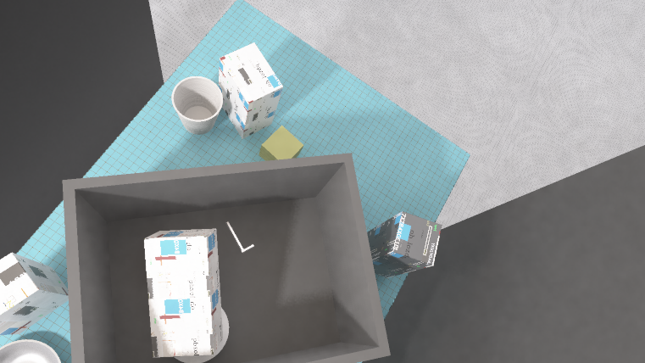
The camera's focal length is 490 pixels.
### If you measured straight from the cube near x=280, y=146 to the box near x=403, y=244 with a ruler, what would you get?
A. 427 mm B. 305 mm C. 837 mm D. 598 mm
B.

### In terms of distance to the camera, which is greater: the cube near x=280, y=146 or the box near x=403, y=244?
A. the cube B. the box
A.

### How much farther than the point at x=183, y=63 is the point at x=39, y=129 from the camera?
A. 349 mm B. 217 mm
B.

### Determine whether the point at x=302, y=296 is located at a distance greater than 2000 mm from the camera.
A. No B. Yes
A.

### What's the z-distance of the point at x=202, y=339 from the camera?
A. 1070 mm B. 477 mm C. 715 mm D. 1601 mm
C.

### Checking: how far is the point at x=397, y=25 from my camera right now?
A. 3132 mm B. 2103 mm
B.

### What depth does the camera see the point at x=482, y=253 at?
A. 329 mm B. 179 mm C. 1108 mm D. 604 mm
C.

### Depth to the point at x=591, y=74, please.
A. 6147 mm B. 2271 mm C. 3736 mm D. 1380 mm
B.

